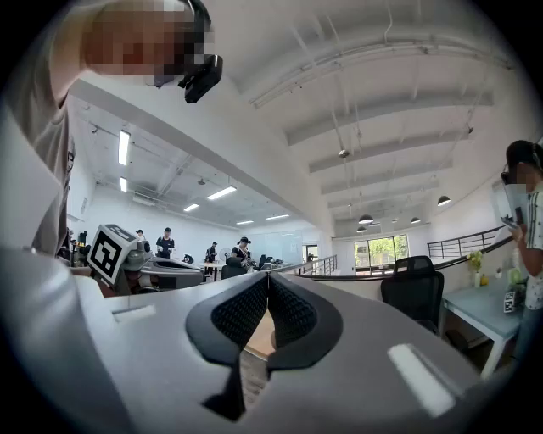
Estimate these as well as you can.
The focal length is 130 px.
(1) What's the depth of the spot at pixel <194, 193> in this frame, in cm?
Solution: about 526.3 centimetres
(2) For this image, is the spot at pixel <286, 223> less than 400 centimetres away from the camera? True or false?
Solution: false
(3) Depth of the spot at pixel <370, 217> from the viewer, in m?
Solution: about 3.647 metres
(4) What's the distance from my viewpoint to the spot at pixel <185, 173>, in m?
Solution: about 3.748 metres
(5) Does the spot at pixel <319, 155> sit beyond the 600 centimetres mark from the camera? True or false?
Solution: false
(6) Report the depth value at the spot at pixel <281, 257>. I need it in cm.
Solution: about 593.9 centimetres
